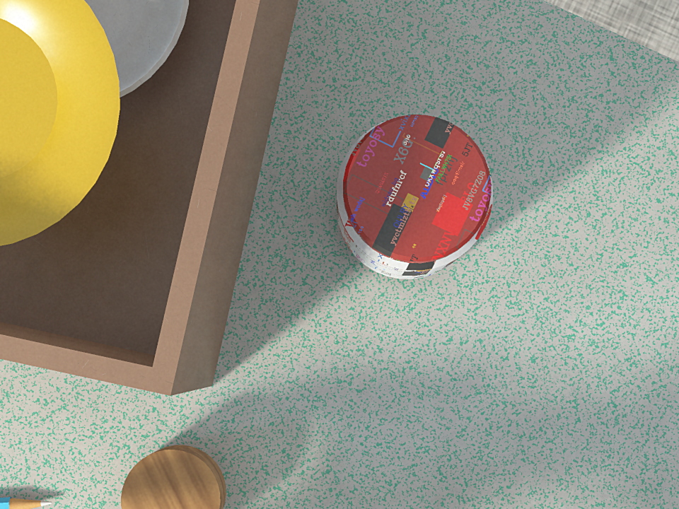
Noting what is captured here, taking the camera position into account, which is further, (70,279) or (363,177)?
(70,279)

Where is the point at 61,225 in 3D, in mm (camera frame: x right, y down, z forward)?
(-164, -17, 686)

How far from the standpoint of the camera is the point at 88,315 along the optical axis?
2.236 feet

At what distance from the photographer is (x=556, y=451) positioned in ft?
2.224

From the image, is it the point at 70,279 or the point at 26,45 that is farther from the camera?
the point at 70,279

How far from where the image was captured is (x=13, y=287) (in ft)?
2.241

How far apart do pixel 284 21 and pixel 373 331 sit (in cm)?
18.6

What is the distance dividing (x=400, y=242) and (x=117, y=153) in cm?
19.7

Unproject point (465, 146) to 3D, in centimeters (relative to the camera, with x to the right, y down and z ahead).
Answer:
(6.5, -5.5, 59.8)

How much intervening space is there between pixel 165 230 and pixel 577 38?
27.2 cm

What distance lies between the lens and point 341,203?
24.15 inches

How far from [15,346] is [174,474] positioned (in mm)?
161

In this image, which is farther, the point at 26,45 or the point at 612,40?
the point at 612,40

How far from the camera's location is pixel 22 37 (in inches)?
22.34

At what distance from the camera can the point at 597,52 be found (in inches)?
27.50

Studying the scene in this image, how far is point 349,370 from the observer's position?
682 millimetres

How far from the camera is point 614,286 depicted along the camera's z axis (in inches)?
27.02

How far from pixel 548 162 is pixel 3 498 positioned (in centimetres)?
37.4

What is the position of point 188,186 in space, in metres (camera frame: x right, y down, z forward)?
(-0.089, -0.040, 0.688)

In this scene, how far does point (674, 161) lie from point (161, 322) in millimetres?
319

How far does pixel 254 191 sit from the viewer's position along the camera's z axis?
0.687 meters
